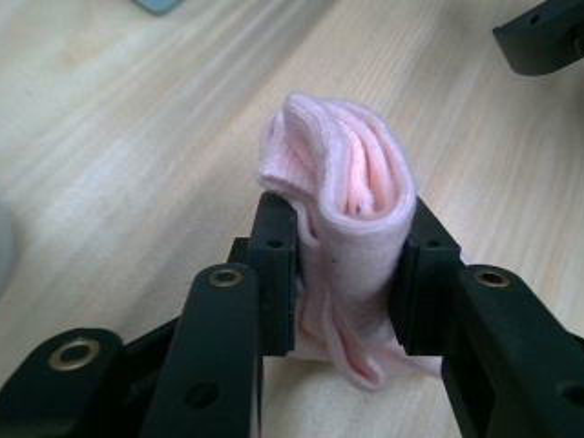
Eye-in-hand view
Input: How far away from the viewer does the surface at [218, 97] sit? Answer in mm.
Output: roughly 149 millimetres
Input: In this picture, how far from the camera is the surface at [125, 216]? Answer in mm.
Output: roughly 126 millimetres
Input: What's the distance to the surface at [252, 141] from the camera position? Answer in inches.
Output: roughly 5.8 inches
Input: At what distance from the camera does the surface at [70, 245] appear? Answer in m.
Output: roughly 0.119 metres
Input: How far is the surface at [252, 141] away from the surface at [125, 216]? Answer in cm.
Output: roughly 5.1 centimetres
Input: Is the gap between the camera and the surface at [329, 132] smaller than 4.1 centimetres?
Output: no
